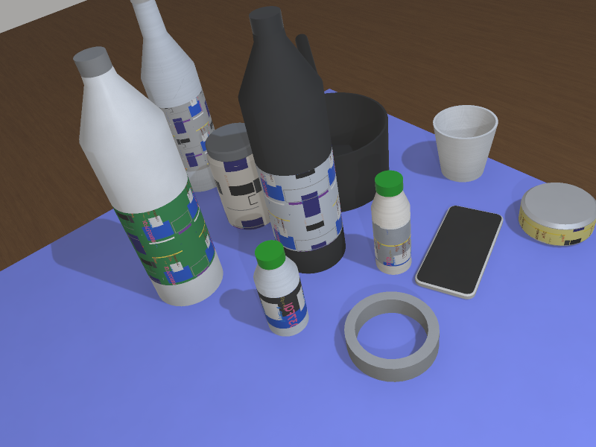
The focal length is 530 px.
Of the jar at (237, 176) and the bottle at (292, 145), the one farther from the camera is the jar.
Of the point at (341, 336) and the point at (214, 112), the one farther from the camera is the point at (214, 112).
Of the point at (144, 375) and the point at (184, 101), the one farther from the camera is the point at (184, 101).
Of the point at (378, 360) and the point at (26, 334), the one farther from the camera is the point at (26, 334).
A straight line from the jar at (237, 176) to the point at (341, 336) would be 24 cm long.
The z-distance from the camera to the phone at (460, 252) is 64 cm.
